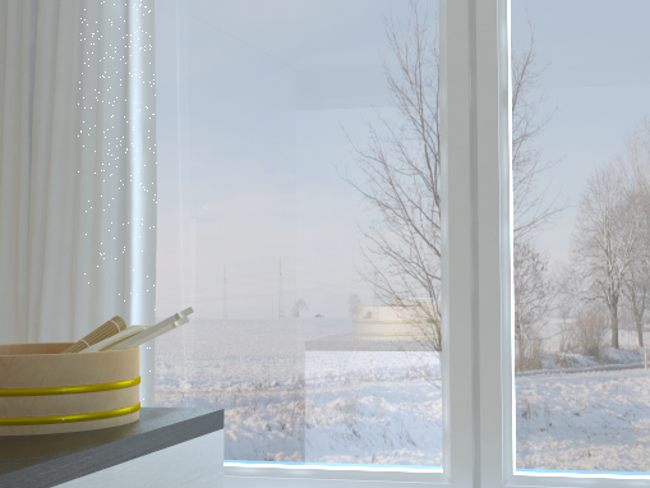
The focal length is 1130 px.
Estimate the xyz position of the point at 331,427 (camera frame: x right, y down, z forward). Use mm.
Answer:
(22, 554, 3460)

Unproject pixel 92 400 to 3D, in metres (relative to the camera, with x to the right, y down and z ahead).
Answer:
(-0.41, 0.28, 2.08)

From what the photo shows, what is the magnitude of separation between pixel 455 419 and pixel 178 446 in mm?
1331

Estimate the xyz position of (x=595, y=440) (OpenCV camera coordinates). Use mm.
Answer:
(778, 564, 3213)

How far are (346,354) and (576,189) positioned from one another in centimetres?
85

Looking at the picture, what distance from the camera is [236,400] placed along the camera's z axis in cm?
356

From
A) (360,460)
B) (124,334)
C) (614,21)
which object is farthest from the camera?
(360,460)

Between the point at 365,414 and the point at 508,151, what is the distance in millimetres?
899

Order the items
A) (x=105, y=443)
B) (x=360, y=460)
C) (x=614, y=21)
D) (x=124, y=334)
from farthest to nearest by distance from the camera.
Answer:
(x=360, y=460) → (x=614, y=21) → (x=124, y=334) → (x=105, y=443)

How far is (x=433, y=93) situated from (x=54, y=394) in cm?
172

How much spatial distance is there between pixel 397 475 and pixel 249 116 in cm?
119

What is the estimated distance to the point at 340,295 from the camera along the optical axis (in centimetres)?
346

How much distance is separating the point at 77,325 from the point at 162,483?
1.49 meters

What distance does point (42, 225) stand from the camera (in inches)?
140

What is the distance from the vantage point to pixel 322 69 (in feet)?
11.5

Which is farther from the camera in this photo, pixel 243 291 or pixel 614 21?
pixel 243 291

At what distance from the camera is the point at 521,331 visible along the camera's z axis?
329cm

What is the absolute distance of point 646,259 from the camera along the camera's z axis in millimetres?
3179

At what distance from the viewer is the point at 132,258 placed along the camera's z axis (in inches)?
137

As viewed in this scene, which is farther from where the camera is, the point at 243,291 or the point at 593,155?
the point at 243,291

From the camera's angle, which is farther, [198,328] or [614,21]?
[198,328]

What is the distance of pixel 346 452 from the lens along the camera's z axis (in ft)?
11.3

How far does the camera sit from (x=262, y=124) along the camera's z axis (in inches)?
140
